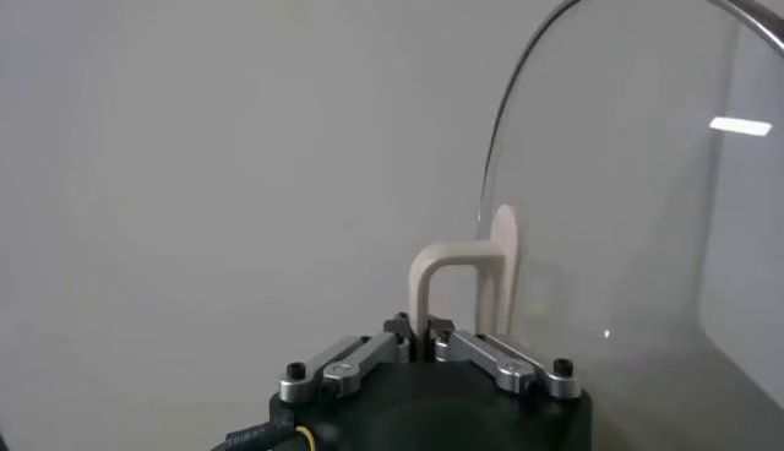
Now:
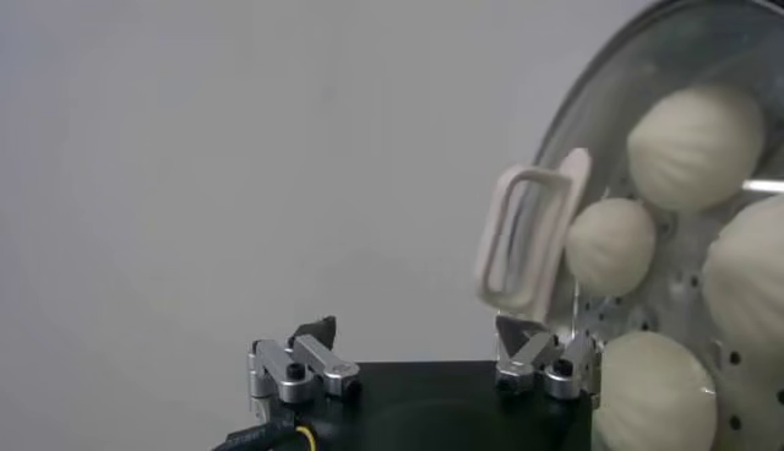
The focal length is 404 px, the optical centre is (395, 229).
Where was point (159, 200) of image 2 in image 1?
[215, 22]
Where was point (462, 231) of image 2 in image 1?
out of view
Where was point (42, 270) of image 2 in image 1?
[149, 134]
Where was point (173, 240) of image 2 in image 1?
[242, 60]
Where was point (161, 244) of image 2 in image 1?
[232, 69]
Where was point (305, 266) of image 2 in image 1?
[375, 35]
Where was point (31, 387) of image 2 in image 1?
[184, 243]
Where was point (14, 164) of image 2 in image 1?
[87, 41]
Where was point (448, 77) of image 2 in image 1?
out of view
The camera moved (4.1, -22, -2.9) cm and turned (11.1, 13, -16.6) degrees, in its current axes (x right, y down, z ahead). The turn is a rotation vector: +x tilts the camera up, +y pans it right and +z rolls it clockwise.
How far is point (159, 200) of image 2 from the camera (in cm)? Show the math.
Match in image 1: (215, 22)
Lens distortion: small
With the camera's turn undone = (215, 22) rotated by (-11.1, -13, 16.6) degrees = (177, 40)
Parallax in y = 40 - 200 = -160 px
Pixels from centre = 40 - 229 = -189 px
Depth = (focal length · move down - pixels from centre · move ahead) / parallax = (404 · (-22) - (-189) · (-2.9)) / (-160) = (-8888 - 548.1) / (-160) = -9436.1 / (-160) = 59.0 cm
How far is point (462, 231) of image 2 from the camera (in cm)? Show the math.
Match in image 1: out of view, so can't triangulate
Depth ≈ 58.7 cm
